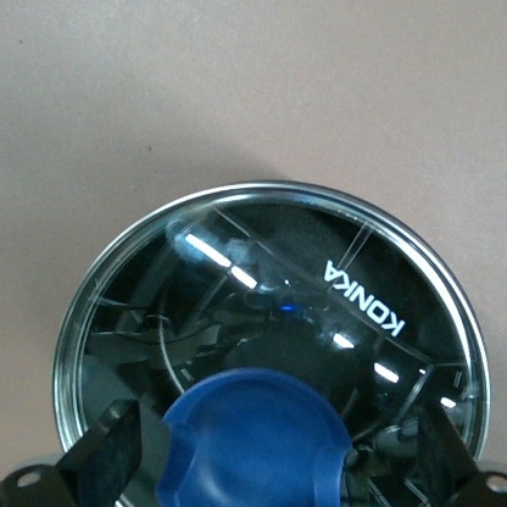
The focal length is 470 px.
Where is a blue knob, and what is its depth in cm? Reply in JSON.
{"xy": [246, 423], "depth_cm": 14.2}
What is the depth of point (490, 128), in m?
0.253
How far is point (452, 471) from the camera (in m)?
0.116
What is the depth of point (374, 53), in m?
0.250
